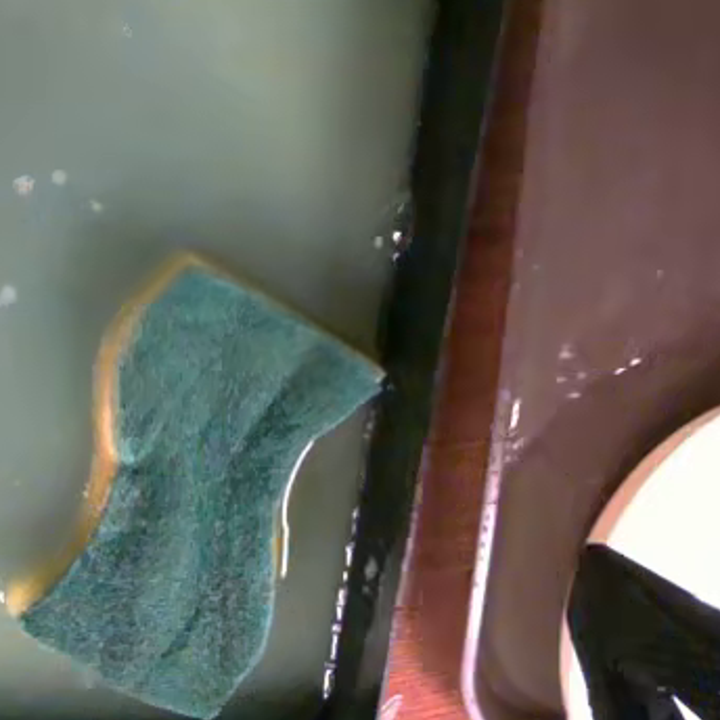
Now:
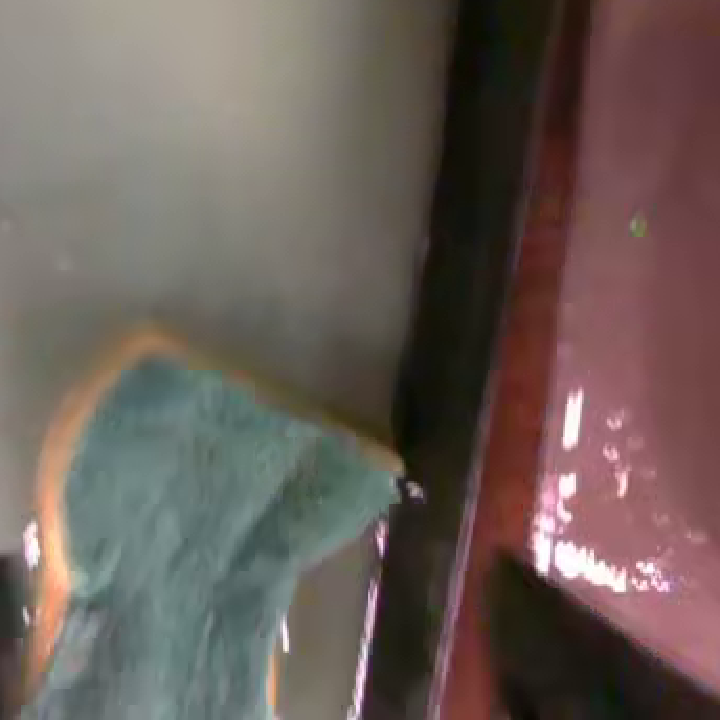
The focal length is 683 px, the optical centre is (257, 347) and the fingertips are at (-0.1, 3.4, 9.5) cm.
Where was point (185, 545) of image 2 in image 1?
[212, 421]
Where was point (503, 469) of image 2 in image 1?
[468, 382]
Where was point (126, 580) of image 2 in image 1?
[165, 448]
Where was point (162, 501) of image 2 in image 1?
[195, 385]
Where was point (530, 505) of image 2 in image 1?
[492, 403]
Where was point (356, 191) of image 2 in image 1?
[349, 153]
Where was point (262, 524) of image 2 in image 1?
[273, 406]
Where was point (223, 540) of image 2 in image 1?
[242, 418]
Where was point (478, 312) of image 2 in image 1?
[446, 254]
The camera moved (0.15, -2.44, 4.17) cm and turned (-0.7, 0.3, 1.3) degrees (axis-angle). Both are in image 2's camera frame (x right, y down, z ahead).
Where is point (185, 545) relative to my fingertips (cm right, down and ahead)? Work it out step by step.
In image 1: (212, 421)
Lens distortion: small
Without the rotation = (212, 421) rotated by (0.7, -0.3, -1.3) degrees = (210, 414)
Shift in y = 414 − 545 = -131 px
Pixels from centre = 414 − 347 = 67 px
Depth = (focal length × move down − pixels from centre × move ahead) / shift = (683 × (-2.44) − 67 × 4.17) / (-131) = (-1666.52 − 279.39) / (-131) = -1945.91 / (-131) = 14.9 cm
Right of the camera = (x − centre x) × depth / focal length = (185 − 257) × 14.9 / 683 = -1.6 cm
Down from the camera = (y − centre y) × depth / focal length = (545 − 347) × 14.9 / 683 = 4.3 cm
From the fingertips = (right, down, depth) − fingertips = (-1.6, 4.3, 14.9) − (-0.1, 3.4, 9.5) = (-1.5, 0.9, 5.4) cm
Would the fingertips close on that exact spot? no
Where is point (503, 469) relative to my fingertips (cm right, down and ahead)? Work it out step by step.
In image 1: (468, 382)
Lens distortion: small
Without the rotation = (468, 382) rotated by (0.7, -0.3, -1.3) degrees = (465, 369)
Shift in y = 369 − 469 = -100 px
Pixels from centre = 369 − 347 = 22 px
Depth = (focal length × move down − pixels from centre × move ahead) / shift = (683 × (-2.44) − 22 × 4.17) / (-100) = (-1666.52 − 91.74) / (-100) = -1758.26 / (-100) = 17.6 cm
Right of the camera = (x − centre x) × depth / focal length = (503 − 257) × 17.6 / 683 = 6.3 cm
Down from the camera = (y − centre y) × depth / focal length = (469 − 347) × 17.6 / 683 = 3.1 cm
From the fingertips = (right, down, depth) − fingertips = (6.3, 3.1, 17.6) − (-0.1, 3.4, 9.5) = (6.4, -0.3, 8.1) cm
Would the fingertips close on that exact spot? no
